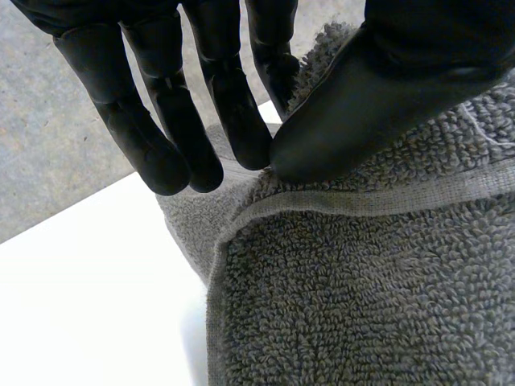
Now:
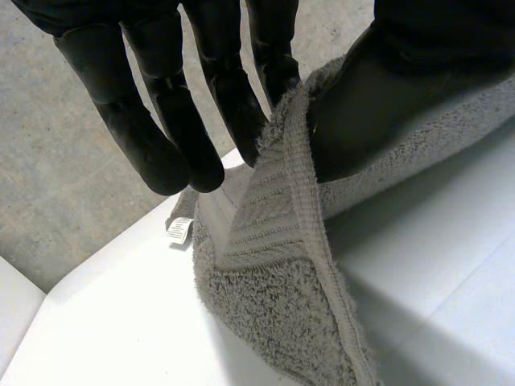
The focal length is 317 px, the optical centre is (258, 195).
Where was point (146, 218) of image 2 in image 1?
[49, 221]
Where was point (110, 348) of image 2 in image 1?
out of view
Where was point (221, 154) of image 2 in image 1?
hidden
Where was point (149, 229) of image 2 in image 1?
[45, 238]
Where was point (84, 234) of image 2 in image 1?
out of view
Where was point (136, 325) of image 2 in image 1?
out of view
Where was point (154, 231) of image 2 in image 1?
[48, 242]
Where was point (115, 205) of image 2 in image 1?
[17, 204]
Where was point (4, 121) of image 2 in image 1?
out of view
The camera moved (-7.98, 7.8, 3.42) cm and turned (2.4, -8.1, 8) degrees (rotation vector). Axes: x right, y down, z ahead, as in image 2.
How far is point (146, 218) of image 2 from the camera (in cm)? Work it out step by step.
Same point in image 1: (49, 221)
Lens distortion: small
With the camera's turn undone = (49, 221) rotated by (-2.4, 8.1, -8) degrees = (113, 256)
Disparity in y = 256 - 218 = 38 px
Pixels from centre = 256 - 195 = 61 px
Depth = (focal length * move down - pixels from centre * move ahead) / disparity = (317 * 7.8 - 61 * 3.42) / 38 = (2472.6 - 208.62) / 38 = 2263.98 / 38 = 59.6 cm
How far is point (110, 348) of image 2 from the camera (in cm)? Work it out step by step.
Same point in image 1: out of view, so can't triangulate
Depth ≈ 27.5 cm
